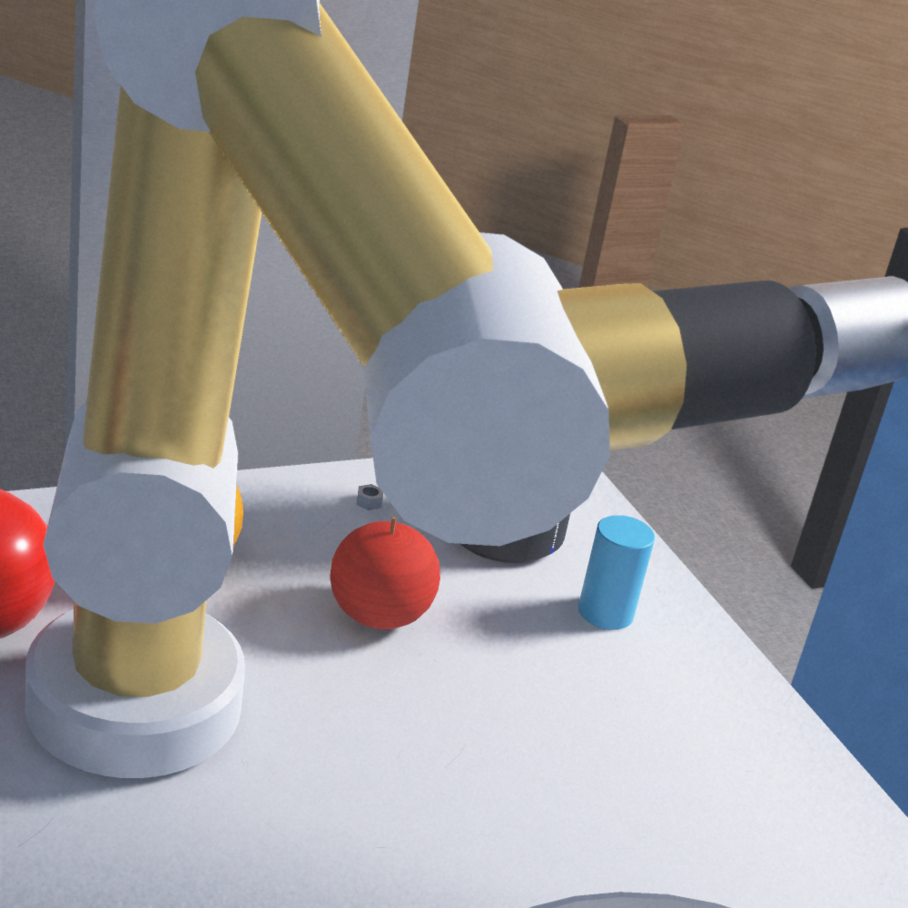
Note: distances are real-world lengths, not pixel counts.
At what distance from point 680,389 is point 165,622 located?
0.28 meters

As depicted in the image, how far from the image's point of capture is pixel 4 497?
0.77 metres

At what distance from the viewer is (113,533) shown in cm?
64.8

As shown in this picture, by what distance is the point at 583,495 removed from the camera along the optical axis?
0.51 metres

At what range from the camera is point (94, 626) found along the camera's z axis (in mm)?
696

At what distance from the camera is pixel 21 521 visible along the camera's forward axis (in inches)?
29.87

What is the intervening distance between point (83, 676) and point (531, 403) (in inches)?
12.96

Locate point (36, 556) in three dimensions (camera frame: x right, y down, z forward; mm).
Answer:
(-211, 52, 758)

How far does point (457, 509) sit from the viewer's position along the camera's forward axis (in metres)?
0.51

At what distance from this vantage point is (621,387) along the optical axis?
0.53 meters

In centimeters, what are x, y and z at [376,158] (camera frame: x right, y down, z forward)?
(-2.7, -10.4, 52.6)

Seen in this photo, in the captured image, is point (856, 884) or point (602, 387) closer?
point (602, 387)

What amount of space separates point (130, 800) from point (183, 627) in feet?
0.28

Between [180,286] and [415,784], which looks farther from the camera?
[415,784]

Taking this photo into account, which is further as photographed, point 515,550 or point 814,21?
point 814,21

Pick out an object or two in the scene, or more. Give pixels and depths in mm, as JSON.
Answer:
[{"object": "nut", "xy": [370, 497], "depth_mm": 943}]

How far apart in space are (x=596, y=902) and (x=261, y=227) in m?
1.60

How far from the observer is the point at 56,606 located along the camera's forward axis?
2.679ft
